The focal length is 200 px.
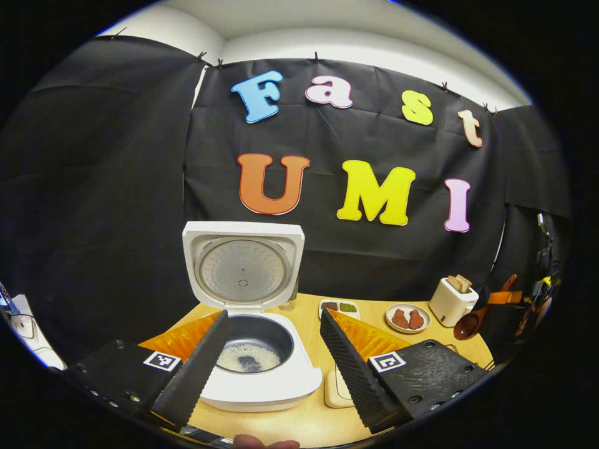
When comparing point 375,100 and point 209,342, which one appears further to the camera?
point 375,100

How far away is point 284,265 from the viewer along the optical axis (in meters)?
0.394

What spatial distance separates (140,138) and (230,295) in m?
0.747

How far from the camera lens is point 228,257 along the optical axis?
360mm

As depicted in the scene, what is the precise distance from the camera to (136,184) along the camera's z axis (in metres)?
0.569

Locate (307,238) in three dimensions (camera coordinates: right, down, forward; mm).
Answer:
(35, 70, 873)

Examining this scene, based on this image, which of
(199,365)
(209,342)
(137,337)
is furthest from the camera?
(137,337)

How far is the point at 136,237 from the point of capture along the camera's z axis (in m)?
0.598

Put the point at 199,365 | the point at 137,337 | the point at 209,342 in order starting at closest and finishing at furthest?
the point at 199,365 → the point at 209,342 → the point at 137,337

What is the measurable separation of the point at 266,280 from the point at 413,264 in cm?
74.2

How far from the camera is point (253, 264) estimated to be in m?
0.379

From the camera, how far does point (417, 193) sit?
0.759 meters

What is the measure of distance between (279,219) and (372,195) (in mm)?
417

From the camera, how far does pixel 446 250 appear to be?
77.2cm

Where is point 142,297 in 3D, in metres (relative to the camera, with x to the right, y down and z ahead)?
(-0.678, 0.369, 0.615)

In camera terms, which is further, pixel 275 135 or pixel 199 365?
pixel 275 135

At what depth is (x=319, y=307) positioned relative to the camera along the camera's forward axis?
636 mm

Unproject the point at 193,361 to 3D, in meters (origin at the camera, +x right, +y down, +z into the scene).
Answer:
(-0.049, 0.075, 0.063)

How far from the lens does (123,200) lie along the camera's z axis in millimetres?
525

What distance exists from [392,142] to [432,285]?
0.802 metres

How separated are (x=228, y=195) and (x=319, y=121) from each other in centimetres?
55.8

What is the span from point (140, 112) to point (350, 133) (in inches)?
35.22
